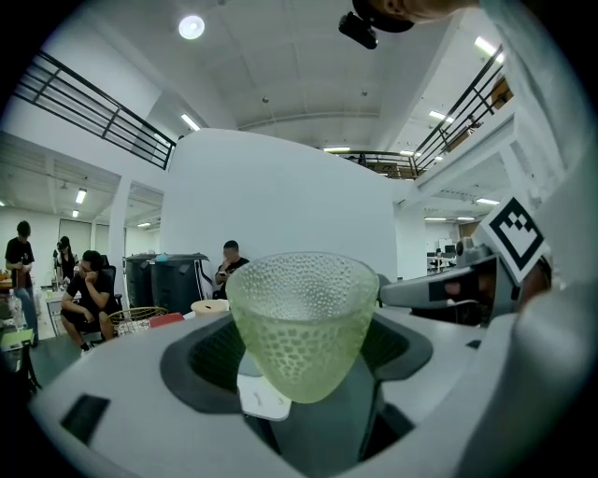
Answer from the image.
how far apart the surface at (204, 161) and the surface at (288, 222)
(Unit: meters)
1.947 meters
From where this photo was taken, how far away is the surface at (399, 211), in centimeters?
392.4 centimeters
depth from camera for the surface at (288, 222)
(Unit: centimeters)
175.1 centimeters
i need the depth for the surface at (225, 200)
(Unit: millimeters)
1892 millimeters
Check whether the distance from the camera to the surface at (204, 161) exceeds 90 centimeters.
yes
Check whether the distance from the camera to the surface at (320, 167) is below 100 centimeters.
no
